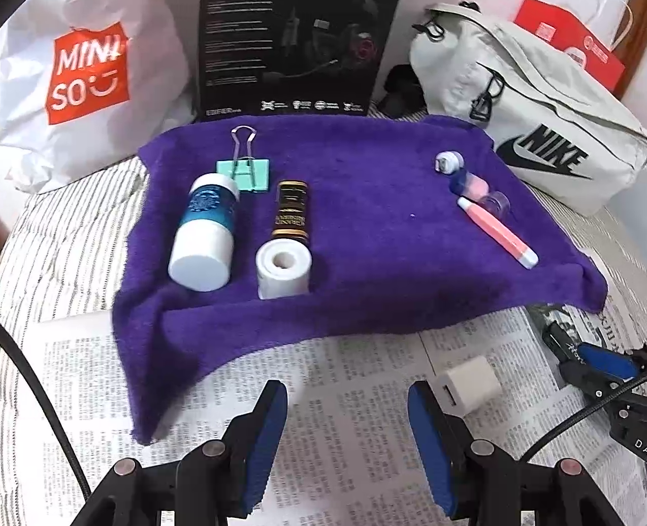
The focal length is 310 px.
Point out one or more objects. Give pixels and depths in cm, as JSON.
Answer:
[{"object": "small white plastic plug adapter", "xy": [469, 384], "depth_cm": 13.8}, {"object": "newspaper-covered bed", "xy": [352, 464], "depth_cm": 13.0}]

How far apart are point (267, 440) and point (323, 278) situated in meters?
0.121

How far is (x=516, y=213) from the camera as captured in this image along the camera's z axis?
268 mm

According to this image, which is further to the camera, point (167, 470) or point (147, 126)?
point (147, 126)

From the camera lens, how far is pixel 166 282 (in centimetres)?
15.6

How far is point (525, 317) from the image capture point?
20.1 centimetres

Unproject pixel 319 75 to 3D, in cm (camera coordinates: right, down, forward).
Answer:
(-0.9, -22.1, 31.8)

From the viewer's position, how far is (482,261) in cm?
22.7

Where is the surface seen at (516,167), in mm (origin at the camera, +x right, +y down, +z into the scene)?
(237, -130, 326)

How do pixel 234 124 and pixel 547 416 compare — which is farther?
pixel 234 124

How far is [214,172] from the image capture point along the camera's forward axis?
9.93 inches

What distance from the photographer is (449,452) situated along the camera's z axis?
67mm

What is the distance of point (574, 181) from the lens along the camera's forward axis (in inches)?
11.83

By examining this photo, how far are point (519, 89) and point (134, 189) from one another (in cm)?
41.9

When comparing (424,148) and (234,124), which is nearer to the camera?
(234,124)

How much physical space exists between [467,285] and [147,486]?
17.6 centimetres

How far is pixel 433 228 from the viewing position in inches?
9.51

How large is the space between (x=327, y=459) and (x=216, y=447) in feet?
0.268
